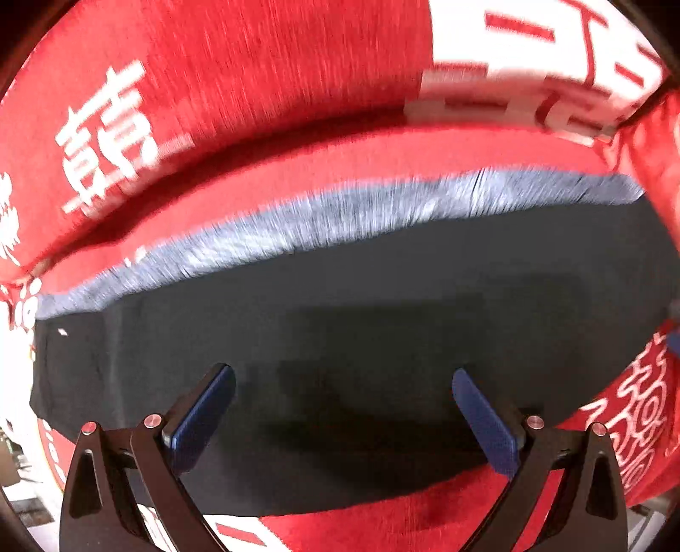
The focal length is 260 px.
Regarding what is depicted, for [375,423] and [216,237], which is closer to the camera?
[375,423]

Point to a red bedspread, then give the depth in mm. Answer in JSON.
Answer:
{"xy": [254, 76], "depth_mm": 137}

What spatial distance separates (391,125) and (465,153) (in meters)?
0.073

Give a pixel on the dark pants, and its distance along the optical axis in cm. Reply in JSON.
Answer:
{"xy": [361, 322], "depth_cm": 14.5}

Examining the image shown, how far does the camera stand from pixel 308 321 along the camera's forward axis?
150 millimetres

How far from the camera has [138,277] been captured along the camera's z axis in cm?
19.0

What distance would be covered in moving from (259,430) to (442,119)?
0.302 m

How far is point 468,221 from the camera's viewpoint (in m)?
0.153

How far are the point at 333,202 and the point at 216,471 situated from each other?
0.646 feet

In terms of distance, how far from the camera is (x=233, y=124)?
6.47 inches

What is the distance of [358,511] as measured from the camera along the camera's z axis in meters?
0.114

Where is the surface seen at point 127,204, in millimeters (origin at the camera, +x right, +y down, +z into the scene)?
(-248, -98, 215)

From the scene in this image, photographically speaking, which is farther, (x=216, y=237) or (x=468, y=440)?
(x=216, y=237)

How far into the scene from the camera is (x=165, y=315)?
0.574 feet

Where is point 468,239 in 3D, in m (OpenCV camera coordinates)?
(0.079, -0.031, 0.149)

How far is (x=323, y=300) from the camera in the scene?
0.152 m

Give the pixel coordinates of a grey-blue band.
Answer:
(340, 212)

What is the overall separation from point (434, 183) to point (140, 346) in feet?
0.863

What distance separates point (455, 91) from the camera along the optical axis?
0.161 m
